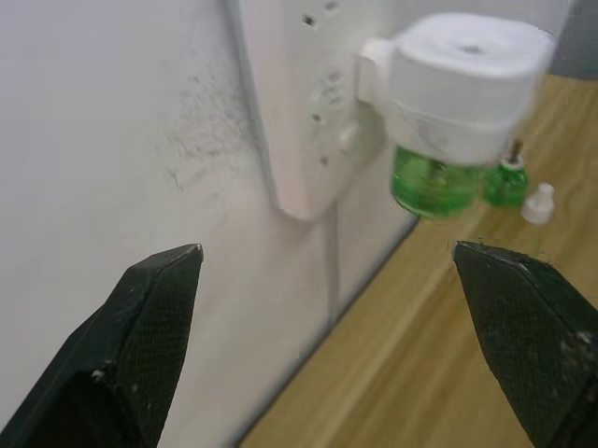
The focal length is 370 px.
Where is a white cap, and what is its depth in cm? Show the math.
Location: (537, 203)
Edge pixels: (531, 222), (550, 184)
Size in the image = sqrt((550 - 531)^2 + (222 - 184)^2) = 42 px
Real size ≈ 4.7 cm
Depth = focal length * real size / size in the image = 370 * 4.7 / 42 = 41.4 cm
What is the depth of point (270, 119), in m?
0.159
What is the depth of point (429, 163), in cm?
17.1
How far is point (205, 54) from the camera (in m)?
0.143
